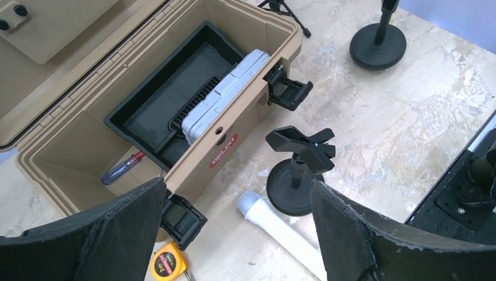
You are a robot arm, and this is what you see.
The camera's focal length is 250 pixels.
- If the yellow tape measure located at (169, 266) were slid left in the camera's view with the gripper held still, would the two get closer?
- No.
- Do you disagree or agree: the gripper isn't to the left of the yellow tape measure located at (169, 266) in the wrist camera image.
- Agree.
